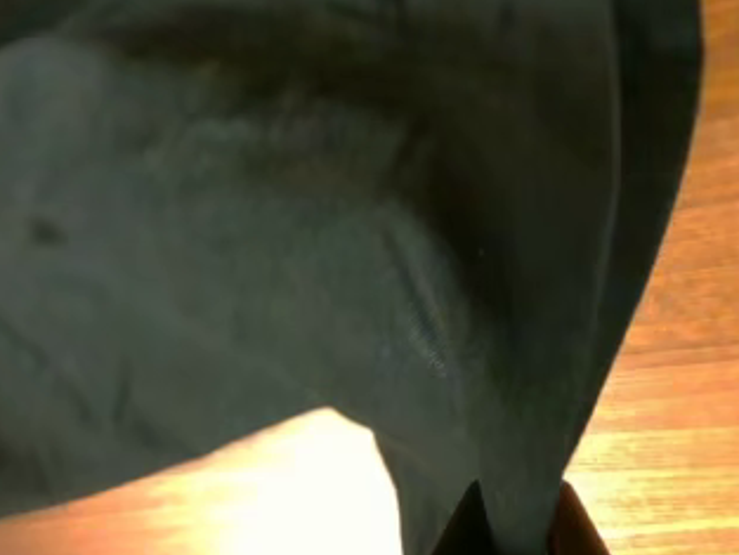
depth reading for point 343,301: 10 inches
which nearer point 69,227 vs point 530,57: point 530,57
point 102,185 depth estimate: 11 inches
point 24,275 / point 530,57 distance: 8 inches
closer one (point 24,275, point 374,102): point 374,102
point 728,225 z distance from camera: 8 inches
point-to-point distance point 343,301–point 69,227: 4 inches
